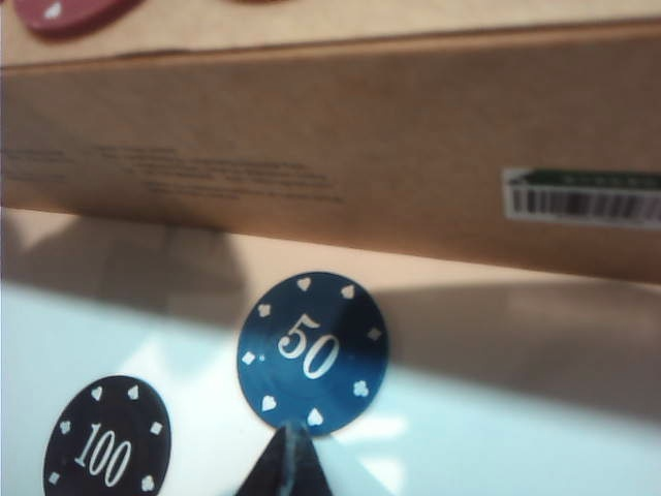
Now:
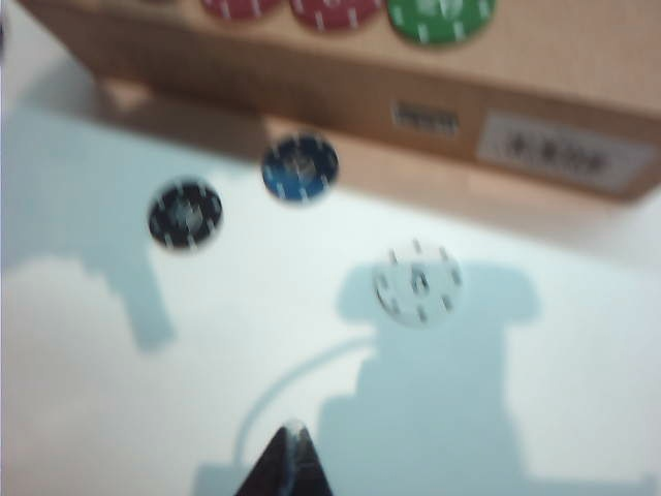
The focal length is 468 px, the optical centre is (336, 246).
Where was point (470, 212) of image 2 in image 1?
out of view
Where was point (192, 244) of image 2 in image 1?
out of view
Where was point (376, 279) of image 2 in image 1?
out of view
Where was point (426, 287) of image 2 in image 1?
out of view
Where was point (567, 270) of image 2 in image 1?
out of view
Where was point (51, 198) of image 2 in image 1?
out of view
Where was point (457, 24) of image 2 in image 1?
out of view
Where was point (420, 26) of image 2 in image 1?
out of view
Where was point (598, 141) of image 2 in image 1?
out of view
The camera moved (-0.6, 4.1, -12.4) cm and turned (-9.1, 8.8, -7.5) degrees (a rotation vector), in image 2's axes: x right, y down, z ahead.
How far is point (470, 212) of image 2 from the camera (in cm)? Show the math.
Match in image 1: out of view, so can't triangulate
Depth by eye: about 21.9 cm
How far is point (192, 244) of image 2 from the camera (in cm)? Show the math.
Match in image 1: out of view, so can't triangulate
Depth by eye: about 23.6 cm
